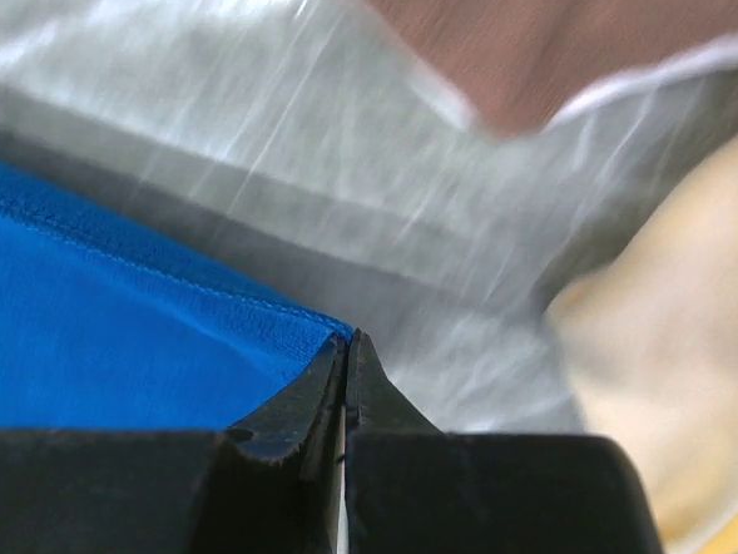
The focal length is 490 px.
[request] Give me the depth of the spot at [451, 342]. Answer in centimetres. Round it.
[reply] Around 19 centimetres.
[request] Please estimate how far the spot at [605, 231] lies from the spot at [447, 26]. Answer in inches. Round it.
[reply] Around 3 inches.
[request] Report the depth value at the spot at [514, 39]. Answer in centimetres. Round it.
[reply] Around 13 centimetres.
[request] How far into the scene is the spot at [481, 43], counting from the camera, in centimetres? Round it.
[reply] Around 13 centimetres.
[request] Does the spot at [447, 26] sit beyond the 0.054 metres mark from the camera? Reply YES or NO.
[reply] YES.
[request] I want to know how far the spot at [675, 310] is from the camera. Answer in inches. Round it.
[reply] Around 6 inches.
